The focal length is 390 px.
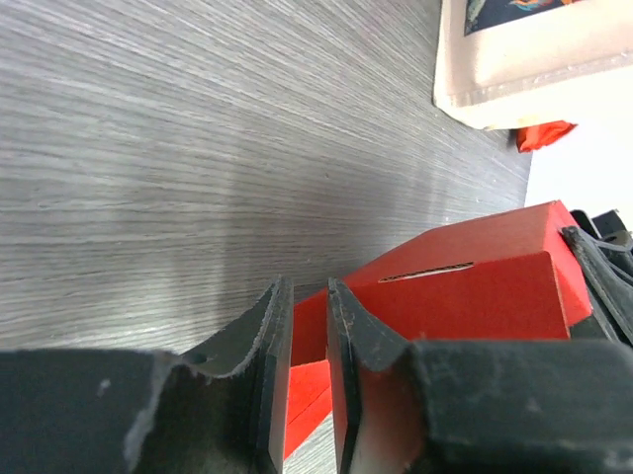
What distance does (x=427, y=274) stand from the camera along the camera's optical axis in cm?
13.6

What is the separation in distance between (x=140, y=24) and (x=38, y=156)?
59 millimetres

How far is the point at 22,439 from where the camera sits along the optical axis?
30 mm

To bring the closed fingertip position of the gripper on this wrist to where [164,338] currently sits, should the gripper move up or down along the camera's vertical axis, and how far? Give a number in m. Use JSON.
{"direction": "down", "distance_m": 0.023}

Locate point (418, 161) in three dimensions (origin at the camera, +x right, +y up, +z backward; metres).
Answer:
(0.085, 0.066, -0.327)

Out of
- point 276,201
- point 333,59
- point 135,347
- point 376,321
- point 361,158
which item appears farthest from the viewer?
point 361,158

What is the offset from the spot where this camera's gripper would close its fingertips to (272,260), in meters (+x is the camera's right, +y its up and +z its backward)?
(-0.020, 0.007, -0.056)

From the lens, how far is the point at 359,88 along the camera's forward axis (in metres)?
0.24

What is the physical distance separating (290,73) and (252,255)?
3.72 inches

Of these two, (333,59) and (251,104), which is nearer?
(251,104)

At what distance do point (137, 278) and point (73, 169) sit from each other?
0.05 metres

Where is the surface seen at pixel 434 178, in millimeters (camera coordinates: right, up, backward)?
(108, 56, -357)

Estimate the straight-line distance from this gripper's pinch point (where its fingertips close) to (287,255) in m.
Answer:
0.07

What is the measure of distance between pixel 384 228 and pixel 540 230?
155mm

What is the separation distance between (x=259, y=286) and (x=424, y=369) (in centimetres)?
17.3

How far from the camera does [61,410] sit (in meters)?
0.03

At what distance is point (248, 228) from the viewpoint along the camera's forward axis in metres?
0.19

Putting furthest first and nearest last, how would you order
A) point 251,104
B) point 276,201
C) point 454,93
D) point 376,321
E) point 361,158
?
1. point 454,93
2. point 361,158
3. point 276,201
4. point 251,104
5. point 376,321

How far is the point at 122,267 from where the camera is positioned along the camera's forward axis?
144mm

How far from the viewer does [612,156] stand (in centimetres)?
63.8

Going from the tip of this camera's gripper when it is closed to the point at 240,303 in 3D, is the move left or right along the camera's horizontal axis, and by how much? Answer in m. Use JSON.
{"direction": "left", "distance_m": 0.035}

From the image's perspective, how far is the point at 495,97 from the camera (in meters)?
0.31

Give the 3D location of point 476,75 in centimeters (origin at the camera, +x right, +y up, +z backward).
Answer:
(12.9, 13.3, -31.2)

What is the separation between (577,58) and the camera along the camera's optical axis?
0.27 meters

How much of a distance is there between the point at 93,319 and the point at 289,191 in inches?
4.35

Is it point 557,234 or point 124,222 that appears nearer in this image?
point 124,222

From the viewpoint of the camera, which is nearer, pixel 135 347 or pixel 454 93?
pixel 135 347
